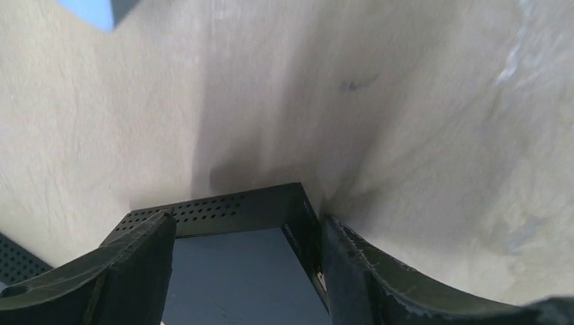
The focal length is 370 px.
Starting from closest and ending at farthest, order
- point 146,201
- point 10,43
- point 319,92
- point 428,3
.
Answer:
point 428,3, point 319,92, point 10,43, point 146,201

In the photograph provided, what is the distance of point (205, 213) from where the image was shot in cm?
14.9

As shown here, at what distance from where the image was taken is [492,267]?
0.14 meters

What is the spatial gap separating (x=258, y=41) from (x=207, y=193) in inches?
2.97

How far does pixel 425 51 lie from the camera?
104 mm

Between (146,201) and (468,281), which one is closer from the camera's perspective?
(468,281)

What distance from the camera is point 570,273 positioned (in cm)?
13.4

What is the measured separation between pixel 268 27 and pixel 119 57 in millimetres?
61

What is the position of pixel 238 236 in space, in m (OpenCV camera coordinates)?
(-0.017, 0.026, 0.132)

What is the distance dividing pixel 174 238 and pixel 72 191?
0.09m

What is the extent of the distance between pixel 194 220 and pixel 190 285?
3.1 centimetres

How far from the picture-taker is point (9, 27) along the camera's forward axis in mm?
139

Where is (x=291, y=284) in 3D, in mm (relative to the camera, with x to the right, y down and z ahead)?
(1, 46, 139)

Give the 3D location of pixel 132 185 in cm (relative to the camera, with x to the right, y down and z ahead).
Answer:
(-7.5, 1.1, 17.6)

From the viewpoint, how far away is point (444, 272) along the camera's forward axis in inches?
5.92

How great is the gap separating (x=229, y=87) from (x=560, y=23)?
94 mm

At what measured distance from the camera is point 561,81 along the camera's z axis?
0.325ft

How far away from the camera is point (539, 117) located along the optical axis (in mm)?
106

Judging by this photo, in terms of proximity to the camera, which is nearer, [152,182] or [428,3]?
[428,3]

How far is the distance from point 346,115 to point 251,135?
37 millimetres

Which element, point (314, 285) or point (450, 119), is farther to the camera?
point (314, 285)

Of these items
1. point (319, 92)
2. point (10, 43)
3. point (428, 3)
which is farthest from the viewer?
point (10, 43)

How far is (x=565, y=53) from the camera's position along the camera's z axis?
0.10 m
